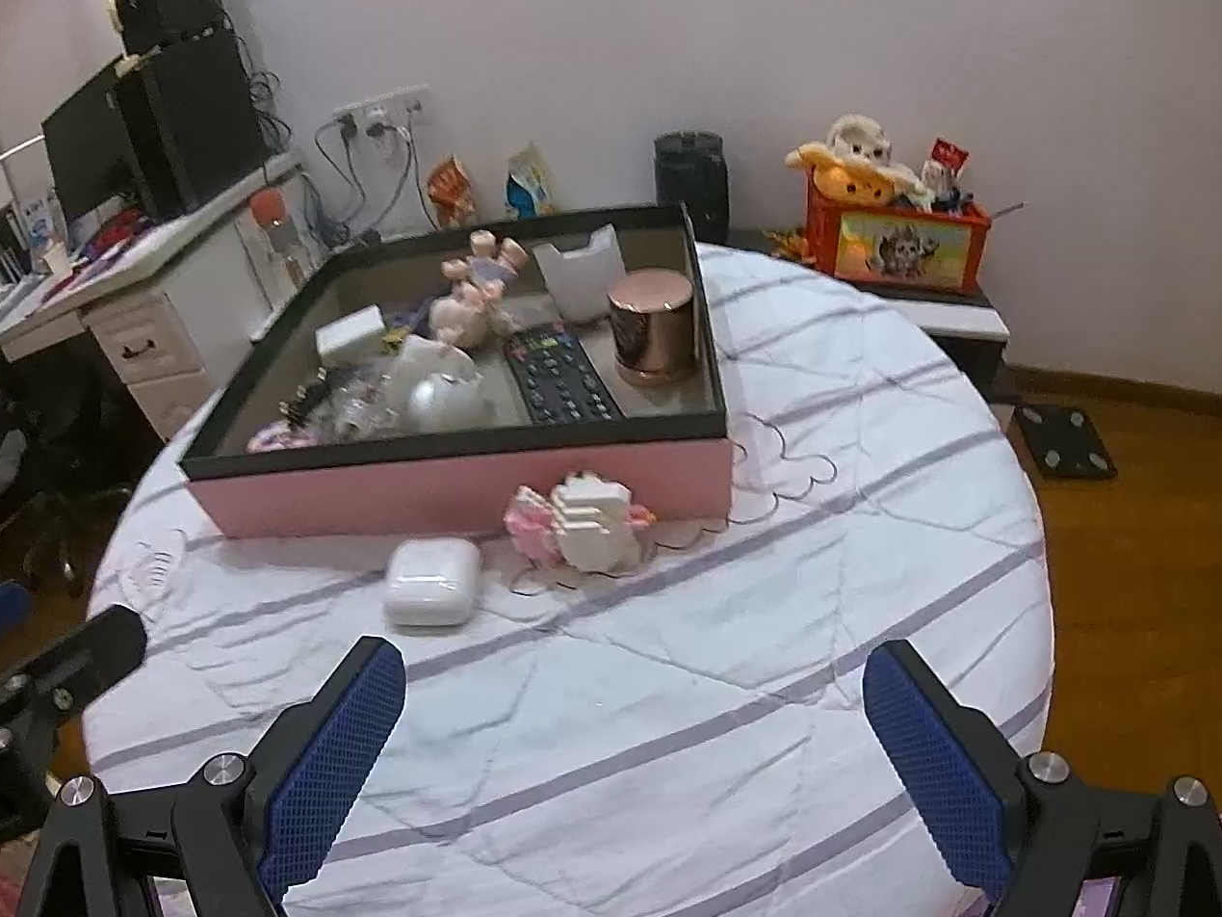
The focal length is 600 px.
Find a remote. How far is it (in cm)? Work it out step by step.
Position in the image: (559, 377)
Edge pixels: (522, 398), (591, 363)
Size in the image = √((591 - 522)² + (398 - 363)²) = 77 px
Physical size ≈ 4.3 cm
Depth = focal length · physical size / size in the image = 600 · 4.3 / 77 = 33.5 cm
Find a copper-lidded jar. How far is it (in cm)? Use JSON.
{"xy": [653, 329], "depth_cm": 30.0}
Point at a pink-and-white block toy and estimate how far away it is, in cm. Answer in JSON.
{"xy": [587, 523], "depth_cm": 22.9}
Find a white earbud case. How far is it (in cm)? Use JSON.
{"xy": [434, 580], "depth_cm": 23.5}
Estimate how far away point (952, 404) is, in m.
0.298
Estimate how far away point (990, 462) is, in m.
0.268
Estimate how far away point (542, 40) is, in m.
0.906
